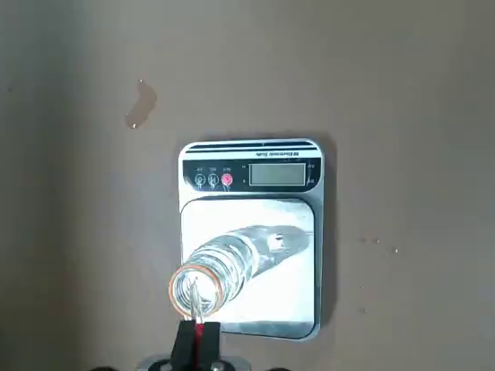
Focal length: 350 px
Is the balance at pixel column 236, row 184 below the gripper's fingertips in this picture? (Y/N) N.
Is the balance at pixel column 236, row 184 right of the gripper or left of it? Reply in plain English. Right.
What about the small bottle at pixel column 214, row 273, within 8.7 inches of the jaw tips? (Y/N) Y
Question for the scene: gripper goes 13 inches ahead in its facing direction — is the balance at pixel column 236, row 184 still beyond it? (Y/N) N
